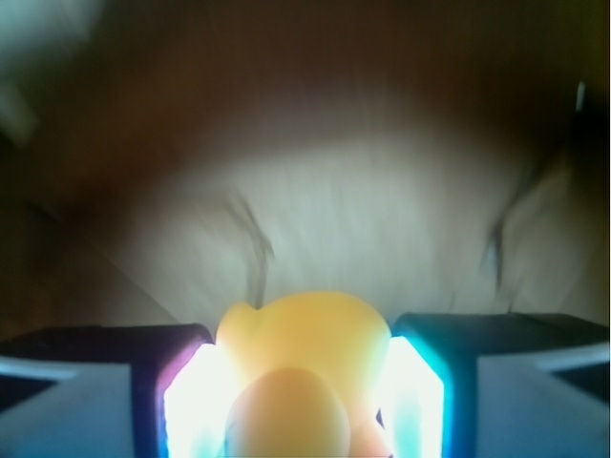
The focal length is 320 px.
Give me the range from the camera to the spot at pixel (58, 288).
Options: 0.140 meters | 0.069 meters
0.140 meters
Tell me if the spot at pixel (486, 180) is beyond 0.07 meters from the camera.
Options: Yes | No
Yes
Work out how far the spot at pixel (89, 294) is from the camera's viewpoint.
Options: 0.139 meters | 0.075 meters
0.139 meters
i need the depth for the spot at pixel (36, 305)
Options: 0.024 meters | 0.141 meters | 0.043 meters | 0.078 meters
0.141 meters
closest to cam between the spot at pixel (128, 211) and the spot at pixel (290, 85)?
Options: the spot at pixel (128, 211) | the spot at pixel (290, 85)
the spot at pixel (290, 85)
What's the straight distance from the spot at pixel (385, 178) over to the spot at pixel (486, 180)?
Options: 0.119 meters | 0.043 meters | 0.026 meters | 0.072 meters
0.043 meters
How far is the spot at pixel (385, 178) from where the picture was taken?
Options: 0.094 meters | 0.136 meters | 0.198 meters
0.136 meters
